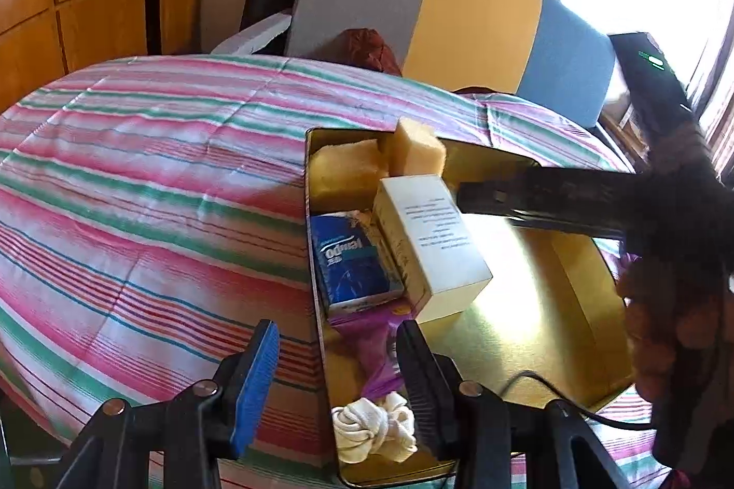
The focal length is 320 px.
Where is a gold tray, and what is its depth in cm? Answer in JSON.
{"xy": [550, 311], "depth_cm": 24.6}
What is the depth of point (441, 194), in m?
0.23
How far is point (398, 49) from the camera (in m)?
0.84
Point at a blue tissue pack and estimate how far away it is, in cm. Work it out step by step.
Pixel: (354, 260)
Opposite edges: (317, 268), (389, 252)
Apparent size = √((389 − 317)² + (268 − 252)²) = 74 px
True size ≈ 5.2 cm
Distance = focal length × true size ÷ apparent size = 320 × 5.2 ÷ 74 = 22.5 cm
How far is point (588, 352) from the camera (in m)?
0.22
